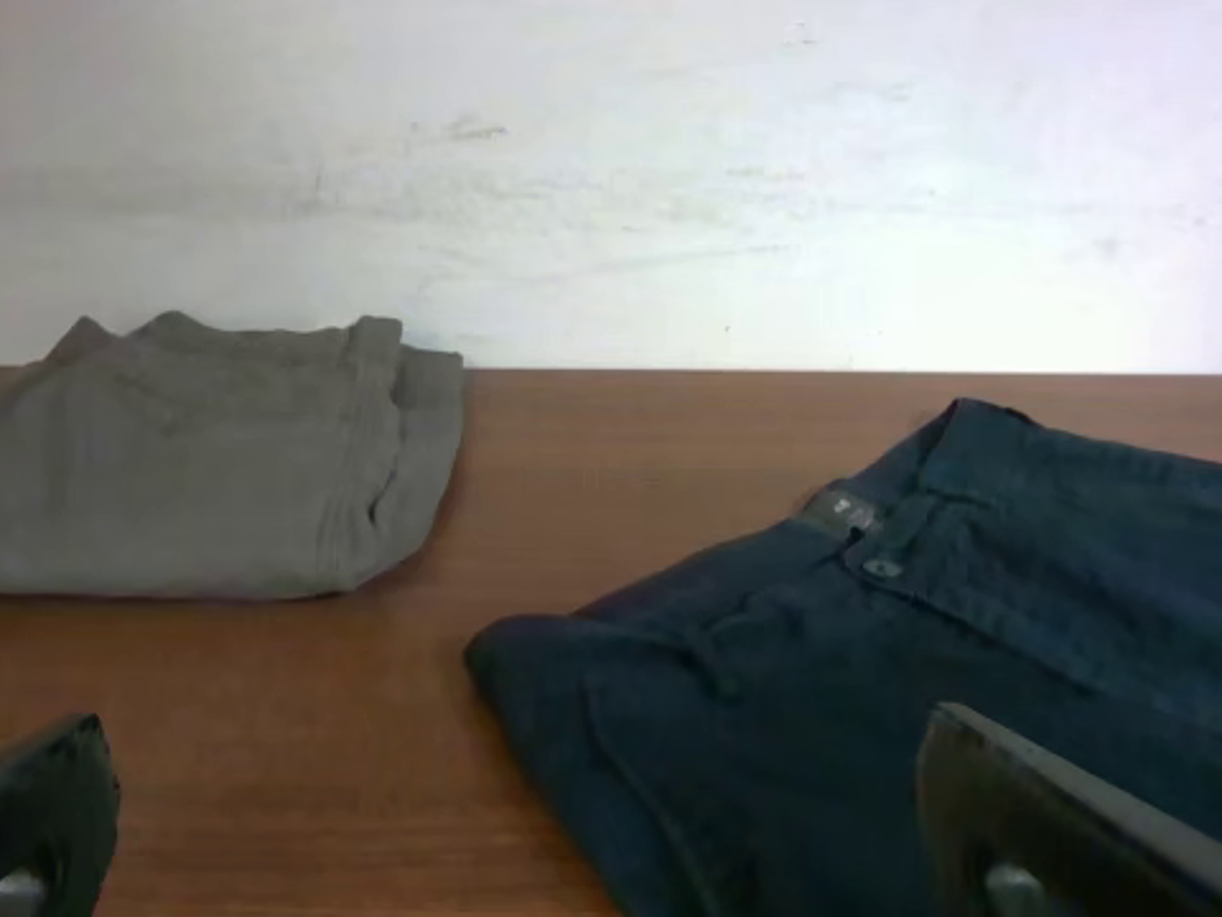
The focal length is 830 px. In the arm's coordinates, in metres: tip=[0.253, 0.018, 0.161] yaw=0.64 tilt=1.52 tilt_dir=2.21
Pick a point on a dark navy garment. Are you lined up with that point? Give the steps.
Dark navy garment: pixel (1083, 584)
Spot straight below the gripper: below the image
Error right in the image ≈ 0.264 m
Error up in the image ≈ 0.242 m
Image right, in the arm's axes = (cos(yaw), sin(yaw)) = (cos(0.64), sin(0.64)) = (0.802, 0.597)
Image up, in the arm's axes = (-sin(yaw), cos(yaw)) = (-0.597, 0.802)
Move = error right × image right + error up × image up = 0.264 × (0.802, 0.597) + 0.242 × (-0.597, 0.802) = (0.067, 0.352) m
Target = tip + move = (0.253, 0.018) + (0.067, 0.352) = (0.320, 0.370) m
Length of the move = √(0.067² + 0.352²) = 0.358 m
Lined up (within 0.02 m)? 0.358 ≥ 0.02, so no
